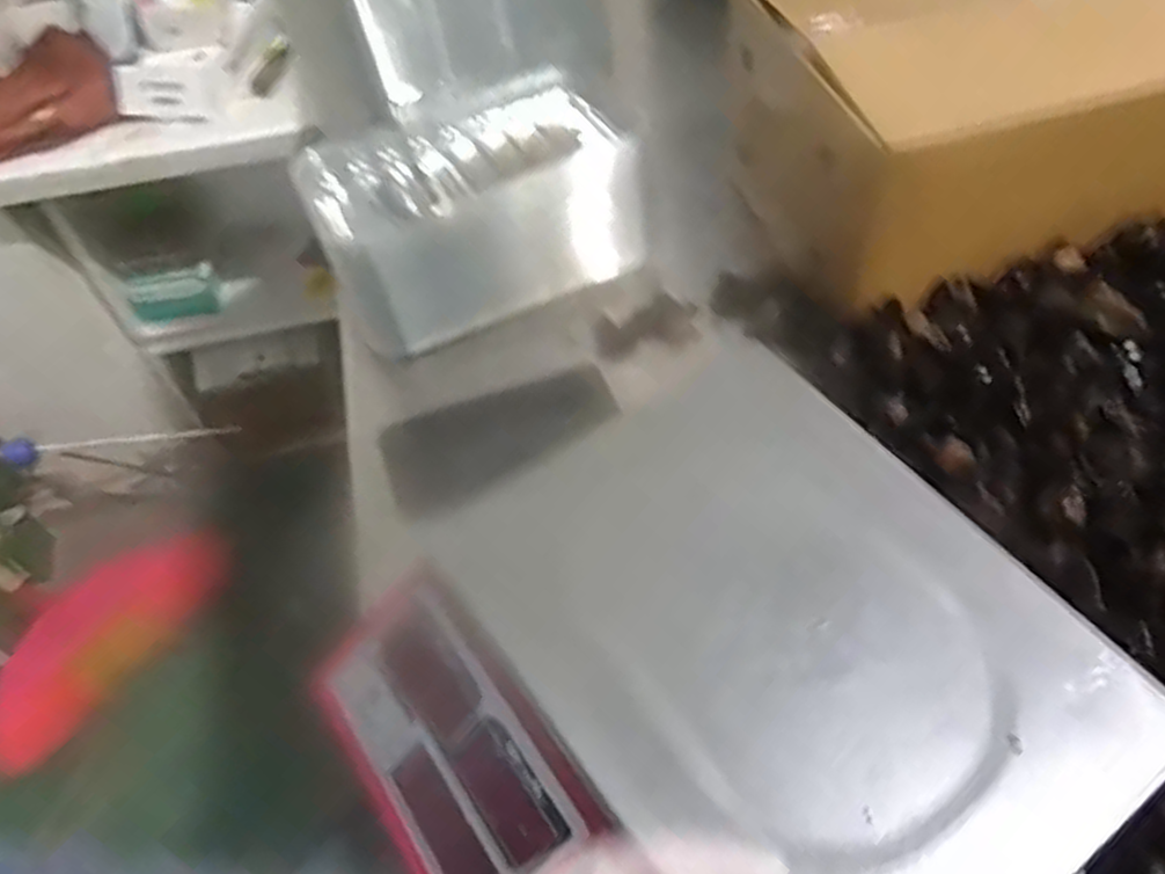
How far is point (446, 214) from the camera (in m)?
0.61
